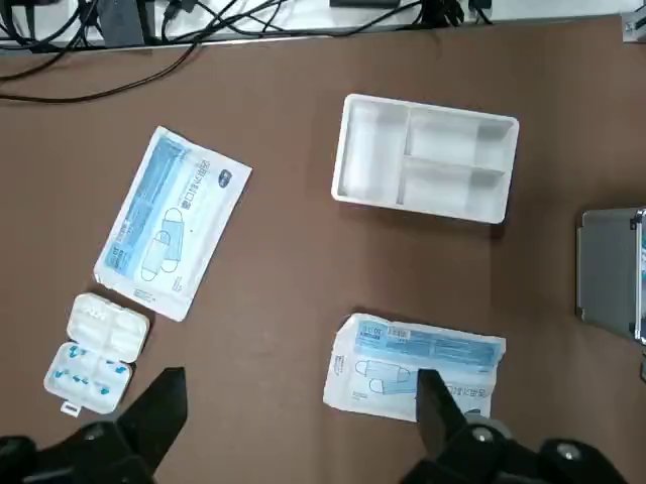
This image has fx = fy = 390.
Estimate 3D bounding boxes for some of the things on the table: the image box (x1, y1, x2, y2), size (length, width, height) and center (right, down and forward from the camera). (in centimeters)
white compartment tray: [332, 94, 519, 224], [23.7, 14.5, 2.7], [13.9, -11.4, 54.4] cm

